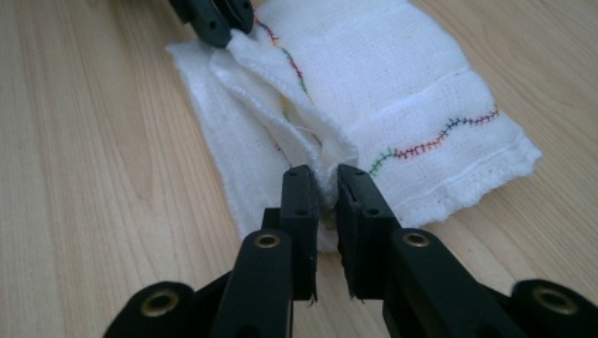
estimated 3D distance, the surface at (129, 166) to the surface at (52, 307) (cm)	6.1
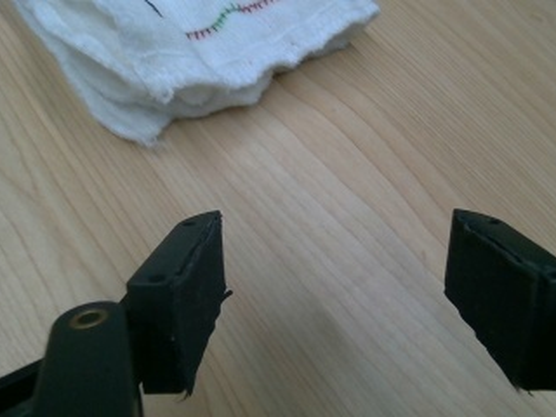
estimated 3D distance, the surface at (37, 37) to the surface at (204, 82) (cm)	7.9
